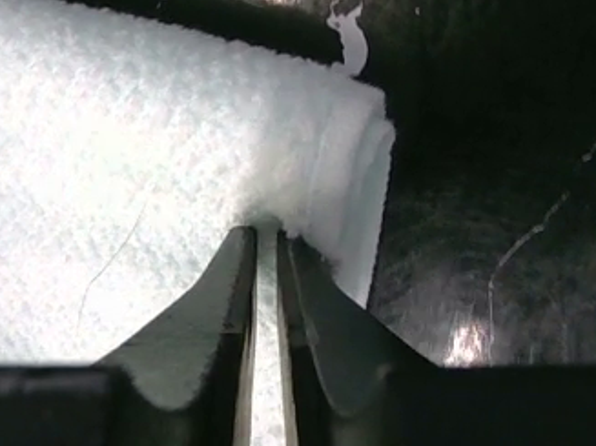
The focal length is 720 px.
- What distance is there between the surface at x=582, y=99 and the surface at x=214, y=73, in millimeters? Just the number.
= 65
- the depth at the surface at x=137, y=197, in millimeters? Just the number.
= 149
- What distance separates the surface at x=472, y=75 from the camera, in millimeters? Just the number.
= 122
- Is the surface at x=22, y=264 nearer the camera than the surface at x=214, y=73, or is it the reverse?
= surface at x=214, y=73
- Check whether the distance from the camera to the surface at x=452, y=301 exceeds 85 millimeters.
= Yes
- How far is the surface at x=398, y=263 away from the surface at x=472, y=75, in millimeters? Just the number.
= 45
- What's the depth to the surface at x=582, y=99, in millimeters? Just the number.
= 118
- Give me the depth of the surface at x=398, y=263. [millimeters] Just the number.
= 151
